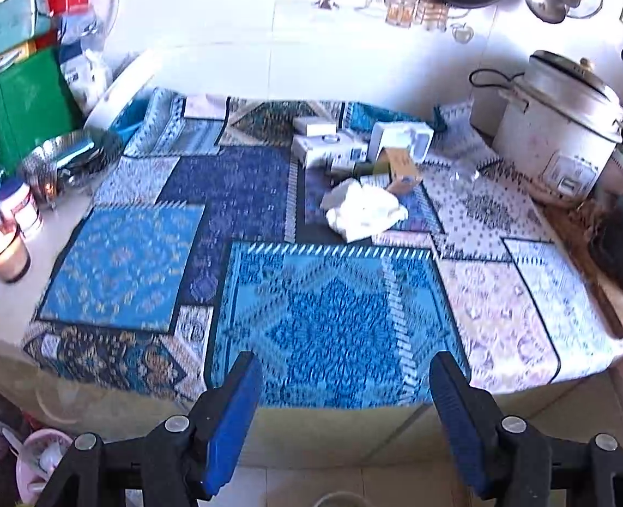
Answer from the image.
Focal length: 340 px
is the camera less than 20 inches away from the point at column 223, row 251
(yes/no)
Yes
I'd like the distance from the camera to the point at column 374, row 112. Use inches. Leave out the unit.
25.5
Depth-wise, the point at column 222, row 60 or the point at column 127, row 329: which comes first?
point at column 127, row 329
